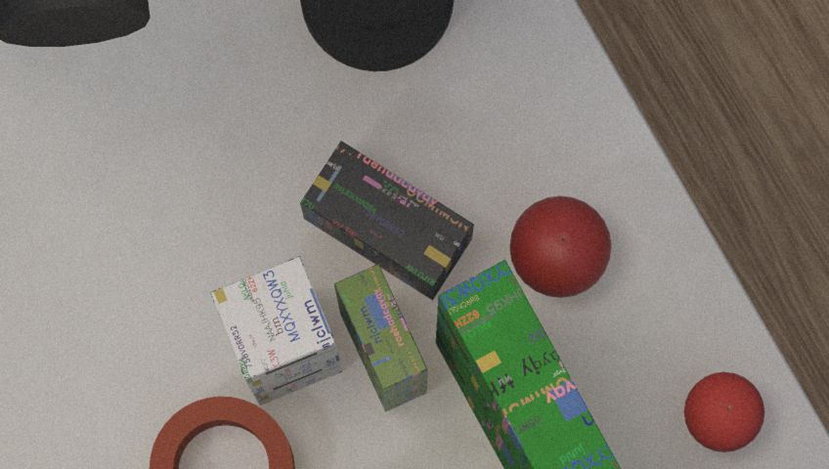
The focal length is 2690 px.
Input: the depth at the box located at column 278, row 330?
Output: Somewhere near 2.01 m.
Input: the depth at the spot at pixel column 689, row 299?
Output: Somewhere near 2.21 m.
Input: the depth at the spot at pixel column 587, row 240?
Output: Somewhere near 2.14 m.
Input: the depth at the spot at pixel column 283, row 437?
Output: Somewhere near 2.14 m.
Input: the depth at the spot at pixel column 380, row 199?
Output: Somewhere near 2.14 m.
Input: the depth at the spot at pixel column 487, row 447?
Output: Somewhere near 2.19 m.
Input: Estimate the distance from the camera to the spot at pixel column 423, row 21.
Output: Its depth is about 2.21 m.
